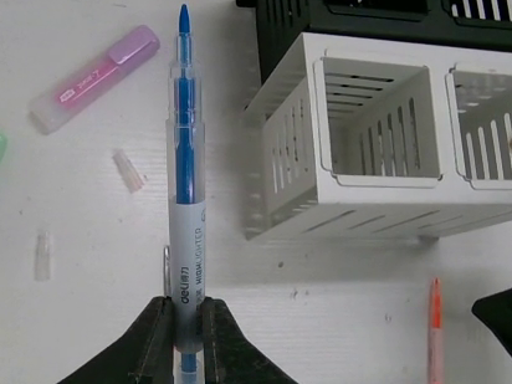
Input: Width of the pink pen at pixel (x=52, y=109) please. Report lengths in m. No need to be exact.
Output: Something like 0.02 meters.
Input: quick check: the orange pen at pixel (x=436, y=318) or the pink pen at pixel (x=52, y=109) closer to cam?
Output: The pink pen.
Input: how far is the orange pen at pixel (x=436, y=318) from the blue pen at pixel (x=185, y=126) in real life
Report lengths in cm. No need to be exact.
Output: Looks like 38 centimeters.
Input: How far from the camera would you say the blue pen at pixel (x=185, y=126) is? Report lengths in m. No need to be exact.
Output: 0.12 meters.
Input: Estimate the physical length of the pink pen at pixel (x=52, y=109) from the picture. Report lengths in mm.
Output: Probably 118 millimeters.
